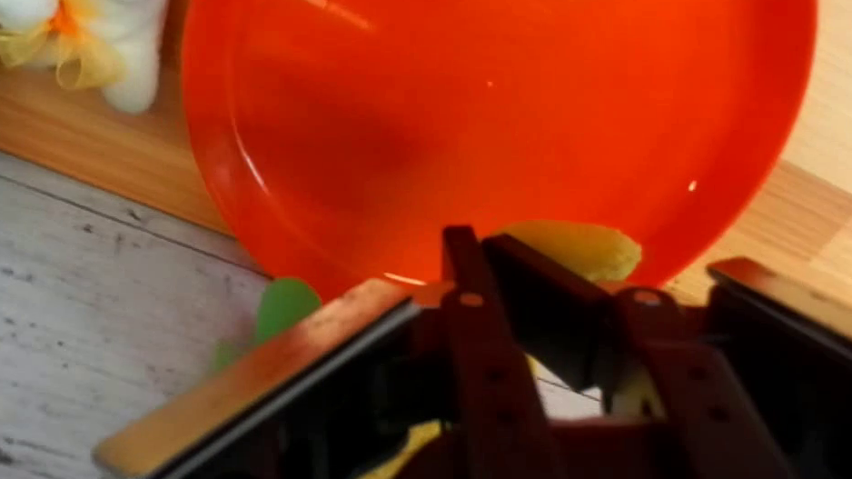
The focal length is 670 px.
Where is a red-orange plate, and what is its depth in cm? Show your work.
Pixel: (500, 46)
Opposite edges: (184, 84), (805, 84)
Size in the image = 805 − 184 = 621 px
True size ≈ 18.4 cm
Depth = focal length × true size ÷ size in the image = 670 × 18.4 ÷ 621 = 19.9 cm
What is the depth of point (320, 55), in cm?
20.8
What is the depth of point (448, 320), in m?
0.119
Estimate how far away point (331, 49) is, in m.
0.207
